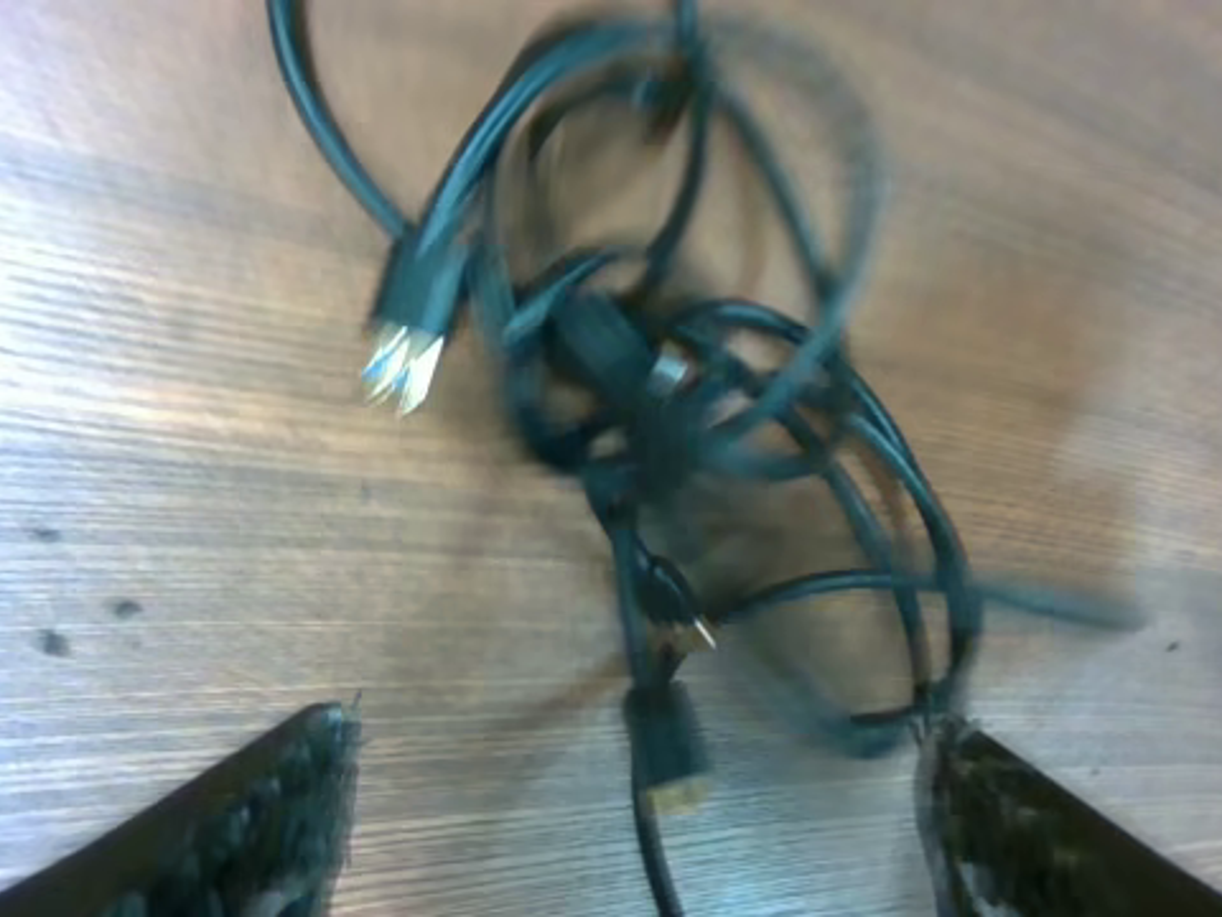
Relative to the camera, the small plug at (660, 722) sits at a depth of 23.2 cm.
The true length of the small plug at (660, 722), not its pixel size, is 3.9 cm.
